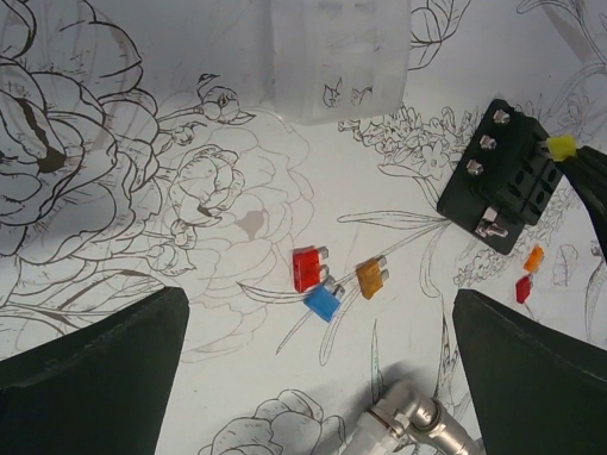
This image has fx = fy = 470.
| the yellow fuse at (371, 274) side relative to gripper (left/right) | right |
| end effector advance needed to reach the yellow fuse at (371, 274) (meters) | 0.06 |
